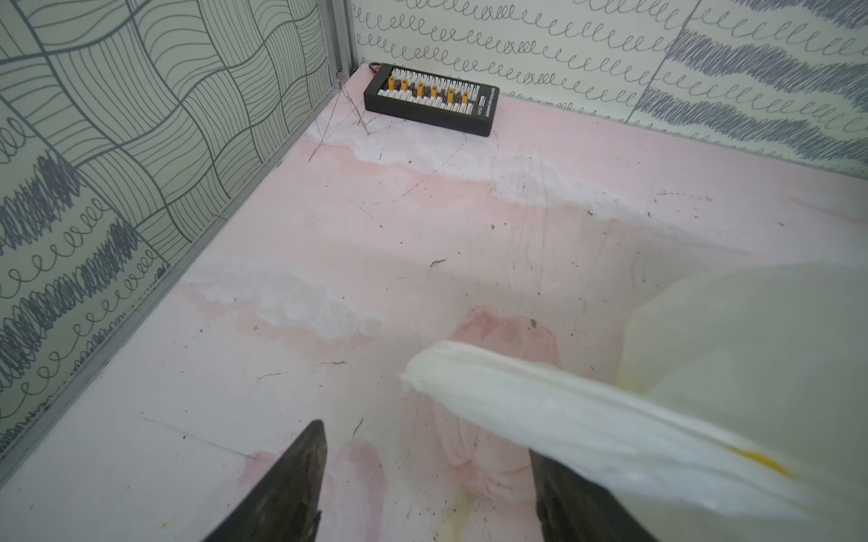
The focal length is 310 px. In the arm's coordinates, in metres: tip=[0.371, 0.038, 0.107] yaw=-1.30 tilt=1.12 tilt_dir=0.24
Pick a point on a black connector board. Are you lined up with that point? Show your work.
Black connector board: pixel (429, 98)
Spot straight below the gripper: (417, 469)
Gap right in the picture ≈ 0.007 m
Gap up in the picture ≈ 0.319 m
Picture right, in the arm's axes = (cos(yaw), sin(yaw)) = (cos(-1.30), sin(-1.30)) = (0.267, -0.964)
Picture up, in the arm's axes = (-sin(yaw), cos(yaw)) = (0.964, 0.267)
Move = gap right · picture right + gap up · picture up = 0.007 · (0.267, -0.964) + 0.319 · (0.964, 0.267) = (0.309, 0.078) m
Goal = tip + move = (0.371, 0.038) + (0.309, 0.078) = (0.680, 0.116) m
Distance to move = √(0.309² + 0.078²) = 0.319 m
Lined up (within 0.02 m)? 0.319 ≥ 0.02, so no
